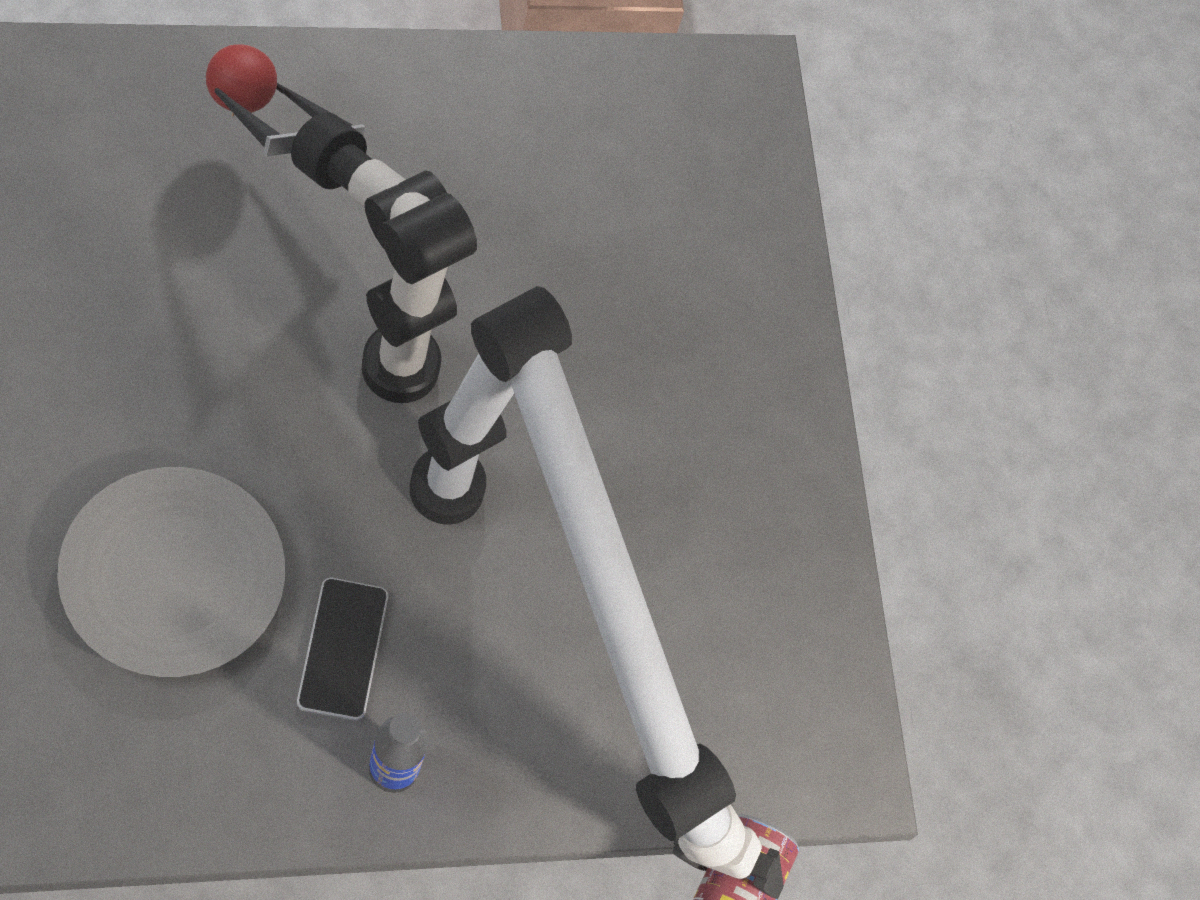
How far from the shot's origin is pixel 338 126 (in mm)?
2188

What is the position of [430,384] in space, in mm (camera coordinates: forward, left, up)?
(2258, 184, 71)

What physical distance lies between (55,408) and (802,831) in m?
0.90

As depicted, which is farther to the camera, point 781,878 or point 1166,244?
point 1166,244

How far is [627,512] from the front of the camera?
7.431 ft

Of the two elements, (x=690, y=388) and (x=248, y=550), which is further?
(x=690, y=388)

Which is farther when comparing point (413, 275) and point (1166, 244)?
point (1166, 244)

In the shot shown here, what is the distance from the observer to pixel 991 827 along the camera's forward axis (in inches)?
121.78

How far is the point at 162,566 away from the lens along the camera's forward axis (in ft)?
7.05

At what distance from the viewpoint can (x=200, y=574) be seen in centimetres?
215.4

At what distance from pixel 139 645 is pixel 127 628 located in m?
0.02

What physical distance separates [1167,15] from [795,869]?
174.9 cm

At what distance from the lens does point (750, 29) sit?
359.9 centimetres

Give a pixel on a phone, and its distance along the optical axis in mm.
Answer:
[342, 649], 2142 mm

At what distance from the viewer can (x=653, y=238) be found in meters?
2.41

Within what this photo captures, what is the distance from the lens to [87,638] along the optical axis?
2.09 metres

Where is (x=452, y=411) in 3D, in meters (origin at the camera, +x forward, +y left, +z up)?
(2.016, 0.143, 0.037)

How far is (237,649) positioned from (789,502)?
0.63 meters
